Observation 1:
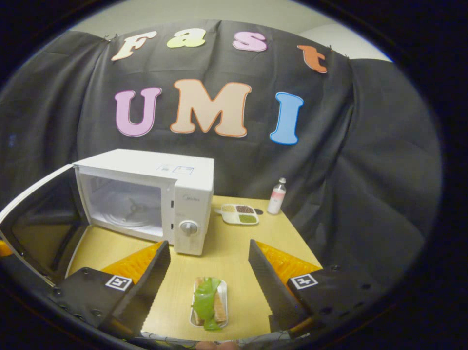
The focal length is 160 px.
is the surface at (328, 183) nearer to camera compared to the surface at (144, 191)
No

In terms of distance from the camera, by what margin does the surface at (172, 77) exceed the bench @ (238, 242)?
Approx. 0.088m

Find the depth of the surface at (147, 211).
Approx. 0.490m

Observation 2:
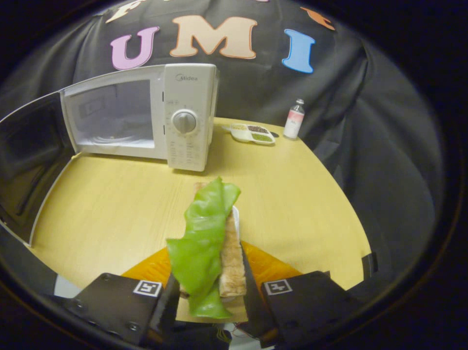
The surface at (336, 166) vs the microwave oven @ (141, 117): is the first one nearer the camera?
No

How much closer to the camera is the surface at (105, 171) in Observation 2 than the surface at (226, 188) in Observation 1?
0.560m

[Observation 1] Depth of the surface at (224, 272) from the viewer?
Approx. 0.375m

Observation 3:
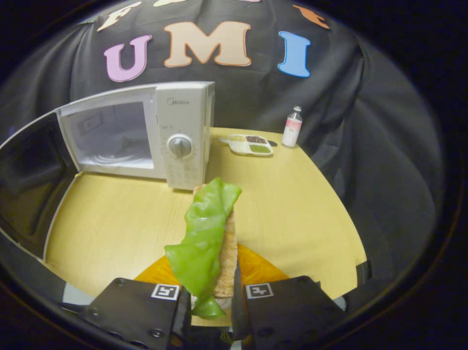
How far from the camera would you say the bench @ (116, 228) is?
Approx. 0.244m

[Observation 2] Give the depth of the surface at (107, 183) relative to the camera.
Approx. 0.273m

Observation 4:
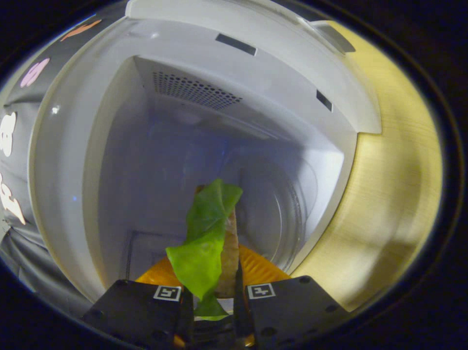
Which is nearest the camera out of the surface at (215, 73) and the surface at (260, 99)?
The surface at (215, 73)

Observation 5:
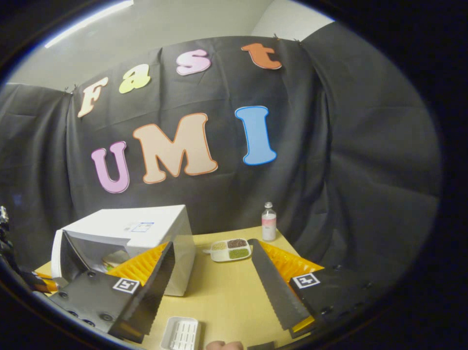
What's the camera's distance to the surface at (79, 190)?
Approx. 0.667m

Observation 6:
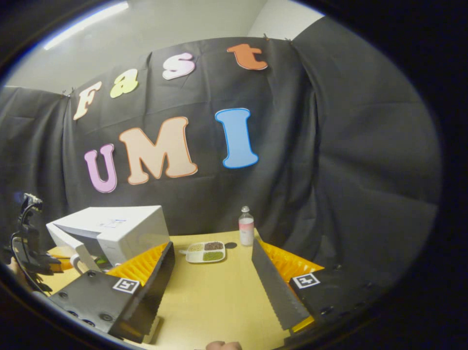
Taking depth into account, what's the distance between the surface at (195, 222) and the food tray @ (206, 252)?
Approx. 0.227m

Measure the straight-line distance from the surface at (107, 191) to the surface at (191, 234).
Approx. 0.589m

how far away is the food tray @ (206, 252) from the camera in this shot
Approx. 0.571m

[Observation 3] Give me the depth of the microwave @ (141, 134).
Approx. 0.310m

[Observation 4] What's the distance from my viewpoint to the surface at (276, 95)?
Approx. 0.080m

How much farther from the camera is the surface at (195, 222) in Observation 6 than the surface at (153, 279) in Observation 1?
0.682m

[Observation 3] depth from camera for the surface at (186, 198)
Approx. 0.351m

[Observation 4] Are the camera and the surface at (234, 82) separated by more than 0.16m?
No

